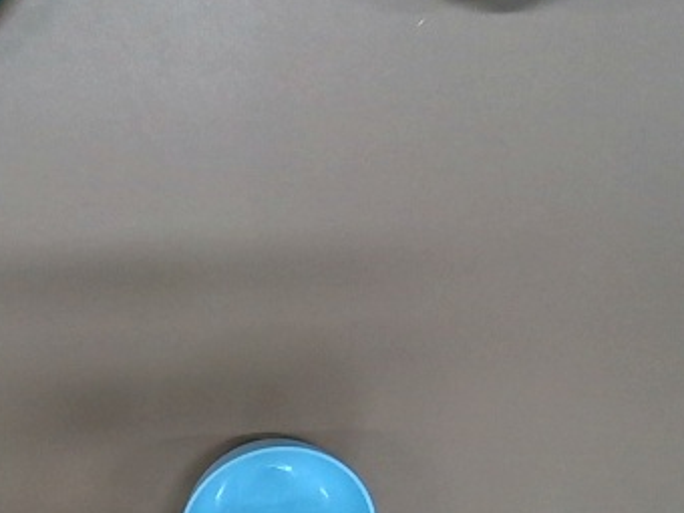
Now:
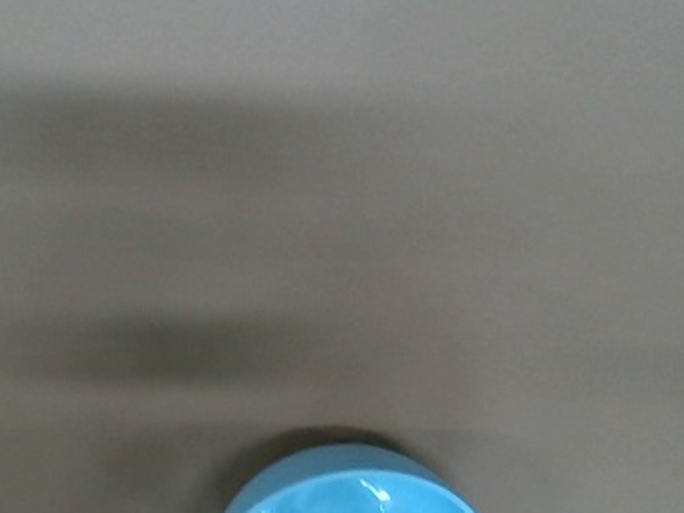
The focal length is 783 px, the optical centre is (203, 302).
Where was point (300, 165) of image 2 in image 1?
[217, 260]
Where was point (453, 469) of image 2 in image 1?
[347, 457]
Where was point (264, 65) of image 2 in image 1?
[188, 202]
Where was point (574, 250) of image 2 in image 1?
[399, 299]
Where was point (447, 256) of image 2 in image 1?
[319, 310]
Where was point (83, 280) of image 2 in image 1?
[87, 345]
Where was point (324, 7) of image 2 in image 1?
[220, 166]
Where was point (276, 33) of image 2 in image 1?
[193, 183]
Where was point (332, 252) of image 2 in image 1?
[245, 313]
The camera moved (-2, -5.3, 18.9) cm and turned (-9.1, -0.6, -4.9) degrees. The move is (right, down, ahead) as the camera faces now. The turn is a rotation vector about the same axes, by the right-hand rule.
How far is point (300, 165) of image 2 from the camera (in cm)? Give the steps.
Match in image 1: (217, 260)
Lens distortion: small
Corrected for the turn = (217, 260) rotated by (9.1, 0.6, 4.9) degrees = (235, 135)
Disparity in x = 235 - 300 = -65 px
Pixels from centre = 235 - 203 = 32 px
Depth = (focal length × move right - pixels from centre × move ahead) / disparity = (783 × (-2) - 32 × 18.9) / (-65) = (-1566 - 604.8) / (-65) = -2170.8 / (-65) = 33.4 cm
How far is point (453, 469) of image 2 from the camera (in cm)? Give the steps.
Match in image 1: (347, 457)
Lens distortion: small
Corrected for the turn = (347, 457) rotated by (9.1, 0.6, 4.9) degrees = (344, 343)
Disparity in y = 343 - 469 = -126 px
Pixels from centre = 343 - 302 = 41 px
Depth = (focal length × move down - pixels from centre × move ahead) / disparity = (783 × (-5.3) - 41 × 18.9) / (-126) = (-4149.9 - 774.9) / (-126) = -4924.8 / (-126) = 39.1 cm
